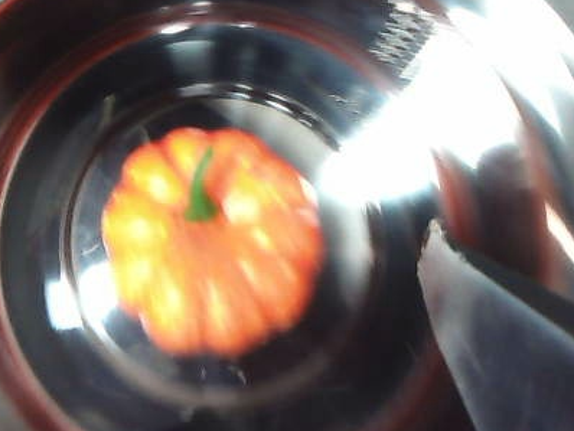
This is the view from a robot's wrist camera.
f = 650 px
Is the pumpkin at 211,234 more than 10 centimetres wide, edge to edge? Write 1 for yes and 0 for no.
0
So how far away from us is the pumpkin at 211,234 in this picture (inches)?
8.4 inches
